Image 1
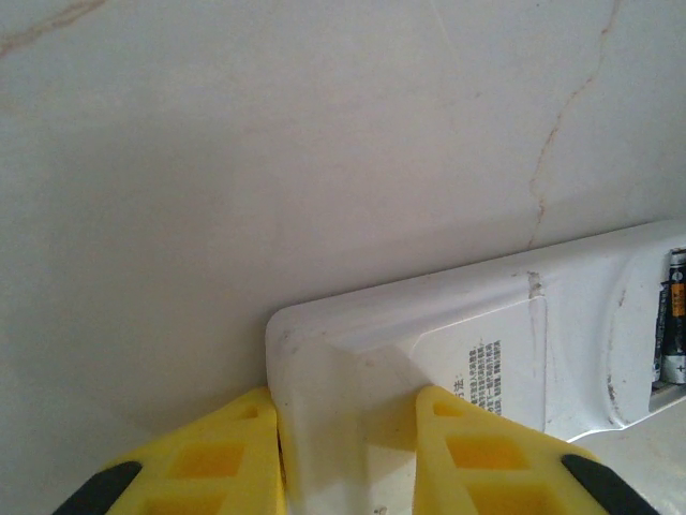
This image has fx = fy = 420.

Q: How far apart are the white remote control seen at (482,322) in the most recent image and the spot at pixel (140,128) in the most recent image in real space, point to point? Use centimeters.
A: 7.6 cm
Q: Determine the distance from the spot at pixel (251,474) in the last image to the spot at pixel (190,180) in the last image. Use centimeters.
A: 5.0 cm
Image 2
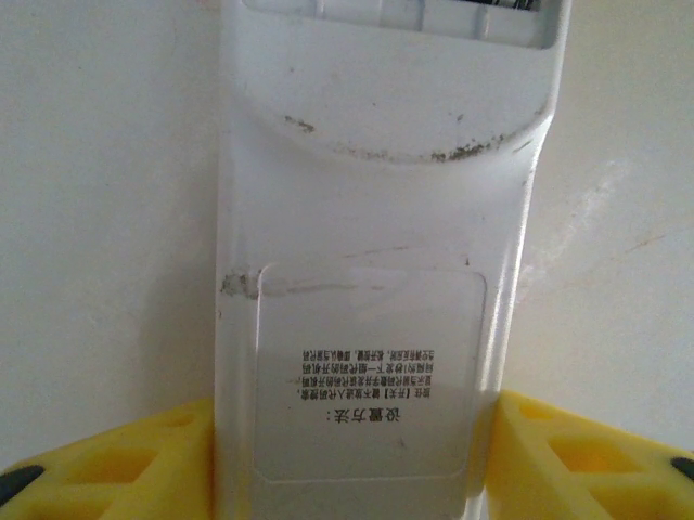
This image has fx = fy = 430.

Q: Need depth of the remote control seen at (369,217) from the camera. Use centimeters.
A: 6.8 cm
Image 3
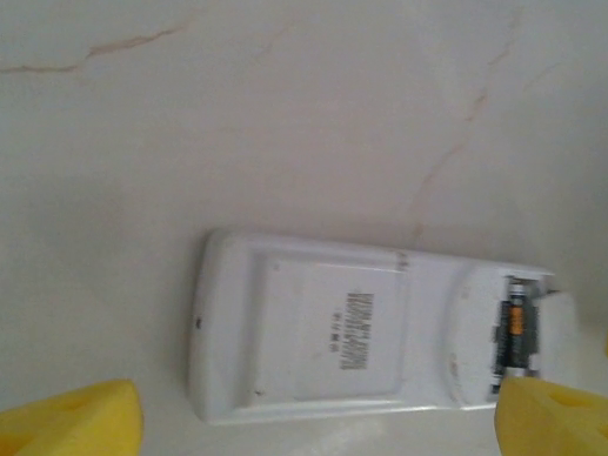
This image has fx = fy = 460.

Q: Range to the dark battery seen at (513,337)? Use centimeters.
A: 17.4 cm
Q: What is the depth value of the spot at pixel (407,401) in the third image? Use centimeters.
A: 15.1 cm
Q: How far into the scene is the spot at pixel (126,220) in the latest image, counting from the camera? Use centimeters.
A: 12.7 cm
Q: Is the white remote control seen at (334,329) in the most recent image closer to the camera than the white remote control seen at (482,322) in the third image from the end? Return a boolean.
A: False
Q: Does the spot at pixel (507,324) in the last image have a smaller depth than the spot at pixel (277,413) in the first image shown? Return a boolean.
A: False
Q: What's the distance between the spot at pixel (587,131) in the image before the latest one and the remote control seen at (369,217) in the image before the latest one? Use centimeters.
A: 5.5 cm
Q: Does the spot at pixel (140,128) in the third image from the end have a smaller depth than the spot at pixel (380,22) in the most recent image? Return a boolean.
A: True
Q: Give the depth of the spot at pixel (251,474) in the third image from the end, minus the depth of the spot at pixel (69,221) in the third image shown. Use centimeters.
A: -6.1 cm
